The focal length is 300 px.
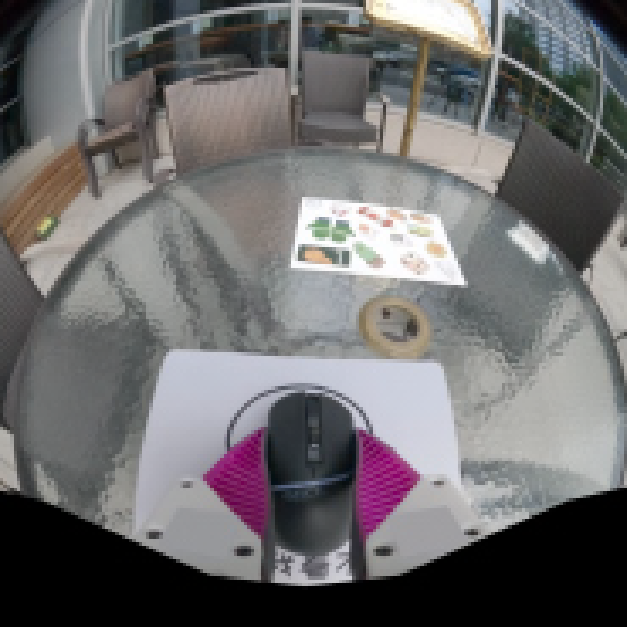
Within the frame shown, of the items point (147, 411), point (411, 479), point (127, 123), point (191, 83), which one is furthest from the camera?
point (127, 123)

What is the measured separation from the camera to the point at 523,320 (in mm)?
310

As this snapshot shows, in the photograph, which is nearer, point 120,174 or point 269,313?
point 269,313

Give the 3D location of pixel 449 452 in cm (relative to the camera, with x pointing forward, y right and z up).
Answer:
(21.5, 11.7, -11.8)

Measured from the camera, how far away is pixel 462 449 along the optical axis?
0.217m

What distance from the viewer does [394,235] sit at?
15.04 inches

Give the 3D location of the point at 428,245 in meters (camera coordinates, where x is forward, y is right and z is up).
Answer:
(0.375, 0.157, 0.092)

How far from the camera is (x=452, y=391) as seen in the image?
0.826 feet

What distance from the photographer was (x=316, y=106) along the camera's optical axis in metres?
1.847

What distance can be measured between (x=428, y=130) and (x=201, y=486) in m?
2.969

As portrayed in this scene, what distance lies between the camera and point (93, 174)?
1710mm

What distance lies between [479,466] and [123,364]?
35.3 centimetres

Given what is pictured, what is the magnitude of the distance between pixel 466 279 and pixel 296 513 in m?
0.335

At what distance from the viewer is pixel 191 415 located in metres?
0.227

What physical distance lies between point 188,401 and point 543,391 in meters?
0.373

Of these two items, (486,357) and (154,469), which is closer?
(154,469)

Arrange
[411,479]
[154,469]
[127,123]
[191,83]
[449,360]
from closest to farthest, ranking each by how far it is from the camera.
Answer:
[411,479]
[154,469]
[449,360]
[191,83]
[127,123]

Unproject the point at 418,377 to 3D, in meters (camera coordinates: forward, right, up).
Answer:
(0.258, 0.097, -0.059)

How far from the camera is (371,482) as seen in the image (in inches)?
3.89

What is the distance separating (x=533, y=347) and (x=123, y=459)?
0.453 meters

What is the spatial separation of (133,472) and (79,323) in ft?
0.655

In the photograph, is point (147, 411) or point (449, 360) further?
point (449, 360)

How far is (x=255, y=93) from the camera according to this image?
0.919 metres
